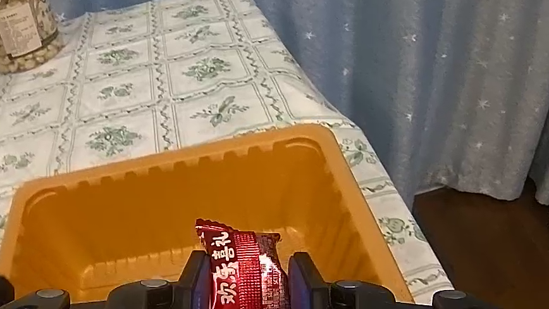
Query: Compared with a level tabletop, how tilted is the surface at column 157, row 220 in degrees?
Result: approx. 74 deg
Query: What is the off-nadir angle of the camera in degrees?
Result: approx. 50 deg
